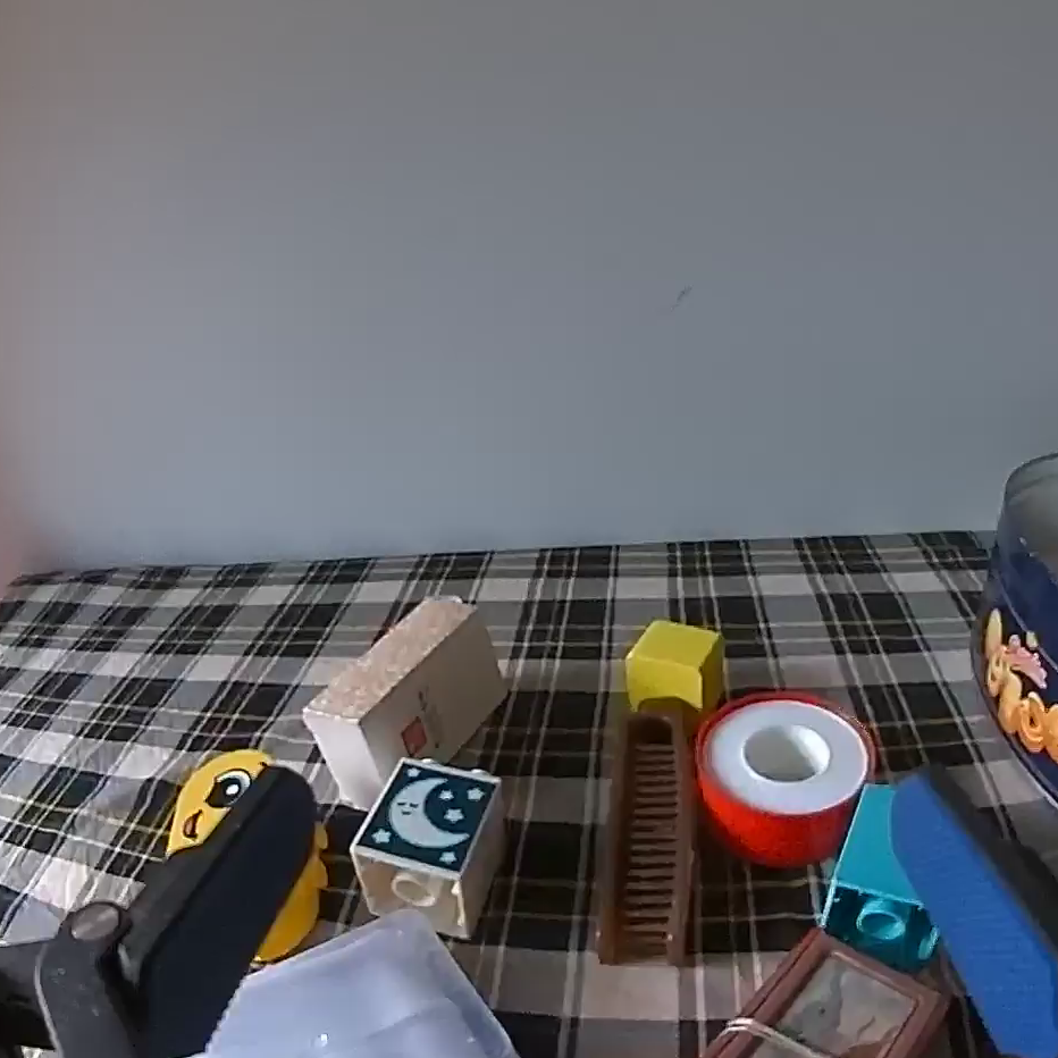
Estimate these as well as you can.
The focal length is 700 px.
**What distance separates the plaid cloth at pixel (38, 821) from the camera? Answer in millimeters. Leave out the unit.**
199

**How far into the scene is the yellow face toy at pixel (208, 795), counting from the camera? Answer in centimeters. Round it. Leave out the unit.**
18

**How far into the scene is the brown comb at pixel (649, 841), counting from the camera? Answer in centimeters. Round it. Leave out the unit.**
19

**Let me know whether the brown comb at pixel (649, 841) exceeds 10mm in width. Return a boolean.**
true

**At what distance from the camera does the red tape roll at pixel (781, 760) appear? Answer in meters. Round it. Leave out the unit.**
0.21

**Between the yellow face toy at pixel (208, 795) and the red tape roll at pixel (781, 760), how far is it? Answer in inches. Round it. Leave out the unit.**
7

